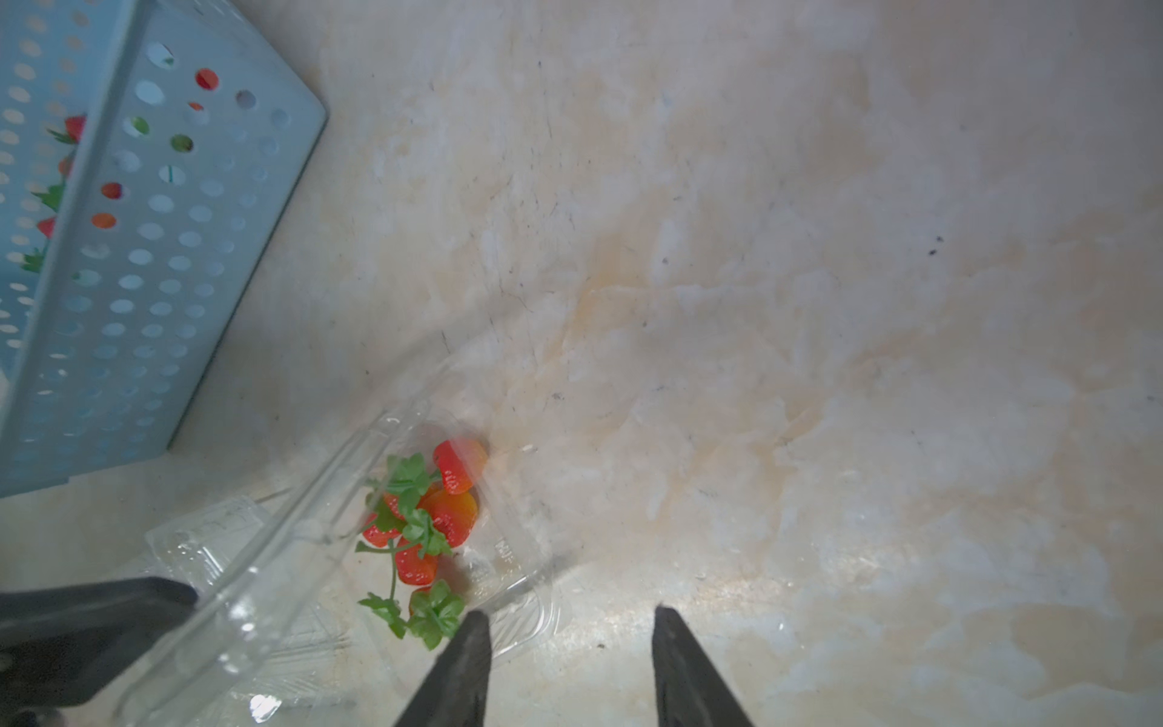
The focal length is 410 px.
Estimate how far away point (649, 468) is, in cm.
16.9
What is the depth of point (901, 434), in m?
0.138
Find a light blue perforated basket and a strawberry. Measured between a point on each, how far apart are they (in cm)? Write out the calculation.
Light blue perforated basket: pixel (203, 119), depth ≈ 17.8 cm
Strawberry: pixel (458, 455), depth ≈ 19.1 cm
Difference in the image plane ≈ 17.7 cm
Depth difference = 19.1 - 17.8 = 1.3 cm
Distance = √(difference in the image plane² + depth difference²) = √(17.7² + 1.3²) = 17.7 cm
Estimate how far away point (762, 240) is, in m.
0.148
